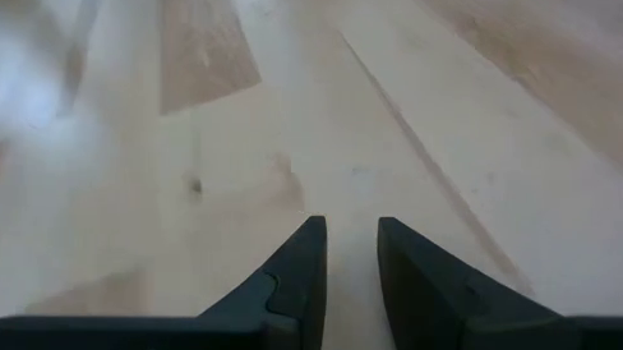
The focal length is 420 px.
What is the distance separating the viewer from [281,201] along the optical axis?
135mm

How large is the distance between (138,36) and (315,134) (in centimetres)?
15.5

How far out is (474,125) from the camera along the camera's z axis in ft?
0.461

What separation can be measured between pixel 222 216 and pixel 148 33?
162 millimetres

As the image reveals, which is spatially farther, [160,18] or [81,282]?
[160,18]

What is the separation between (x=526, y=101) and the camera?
0.471 feet

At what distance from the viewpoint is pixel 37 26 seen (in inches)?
11.50

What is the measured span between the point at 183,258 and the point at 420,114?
0.311 ft

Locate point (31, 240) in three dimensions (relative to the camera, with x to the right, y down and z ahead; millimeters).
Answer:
(-98, 23, 145)

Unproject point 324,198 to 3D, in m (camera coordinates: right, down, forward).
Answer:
(0.004, 0.007, 0.132)

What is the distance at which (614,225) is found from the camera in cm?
10.7

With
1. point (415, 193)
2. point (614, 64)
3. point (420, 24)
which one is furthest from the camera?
point (420, 24)

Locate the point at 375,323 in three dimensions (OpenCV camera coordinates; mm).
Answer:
(16, 36, 102)

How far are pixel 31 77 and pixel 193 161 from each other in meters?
0.149

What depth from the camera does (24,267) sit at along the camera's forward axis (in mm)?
137

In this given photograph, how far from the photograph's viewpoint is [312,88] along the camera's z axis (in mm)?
174

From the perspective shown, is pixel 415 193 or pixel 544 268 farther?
pixel 415 193

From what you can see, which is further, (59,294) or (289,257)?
(59,294)

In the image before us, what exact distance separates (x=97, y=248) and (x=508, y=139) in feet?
0.456

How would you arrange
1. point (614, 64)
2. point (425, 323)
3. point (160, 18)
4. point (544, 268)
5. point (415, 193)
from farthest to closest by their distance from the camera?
point (160, 18)
point (614, 64)
point (415, 193)
point (544, 268)
point (425, 323)

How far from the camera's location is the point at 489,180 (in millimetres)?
124

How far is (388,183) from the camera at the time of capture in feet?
0.430

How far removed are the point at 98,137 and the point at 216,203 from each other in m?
0.078
